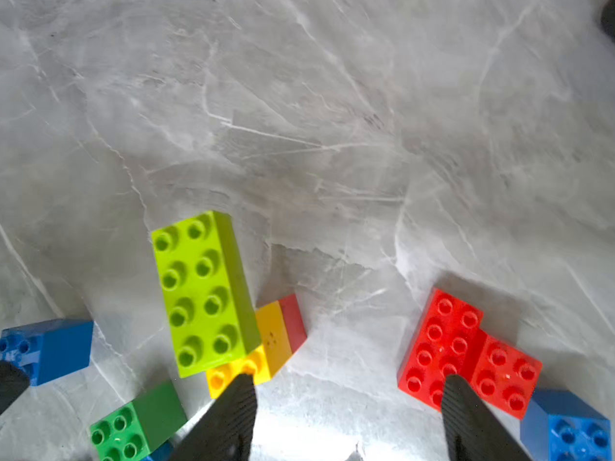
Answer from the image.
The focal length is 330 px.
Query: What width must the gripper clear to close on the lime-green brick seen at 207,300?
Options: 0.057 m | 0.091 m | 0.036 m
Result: 0.036 m
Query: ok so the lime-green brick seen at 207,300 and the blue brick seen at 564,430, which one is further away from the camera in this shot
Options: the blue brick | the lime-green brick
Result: the blue brick
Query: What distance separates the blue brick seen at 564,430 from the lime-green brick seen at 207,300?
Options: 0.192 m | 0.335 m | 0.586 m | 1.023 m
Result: 0.192 m
